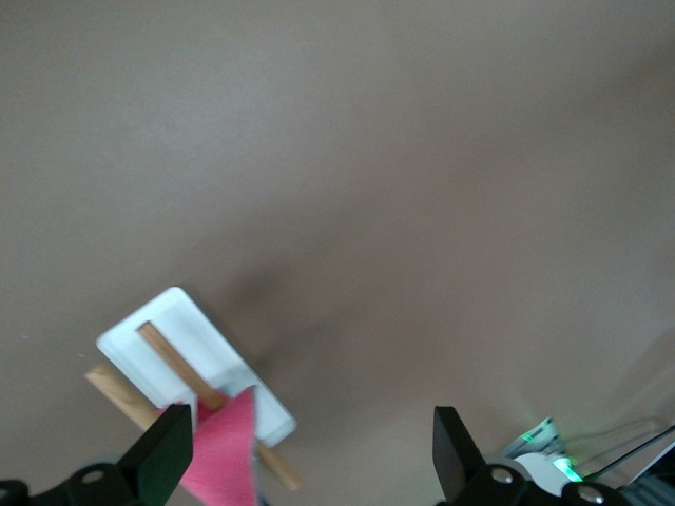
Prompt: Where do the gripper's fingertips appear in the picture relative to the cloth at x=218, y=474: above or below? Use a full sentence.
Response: In the picture, the gripper's fingertips are above the cloth at x=218, y=474.

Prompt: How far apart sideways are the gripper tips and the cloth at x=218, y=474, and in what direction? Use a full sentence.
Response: The side-to-side move that centers the gripper on the cloth is 0.102 meters left.

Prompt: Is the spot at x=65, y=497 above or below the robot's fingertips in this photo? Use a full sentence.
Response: The spot at x=65, y=497 appears below the robot's fingertips in the photo.

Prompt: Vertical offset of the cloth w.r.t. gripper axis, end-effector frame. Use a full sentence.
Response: In tool coordinates, the vertical delta from the gripper's pointing axis to the cloth is 0.155 meters down.

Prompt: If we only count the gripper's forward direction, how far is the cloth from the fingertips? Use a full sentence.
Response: For the fingertips to be even with the cloth, the arm must advance 0.195 meters.

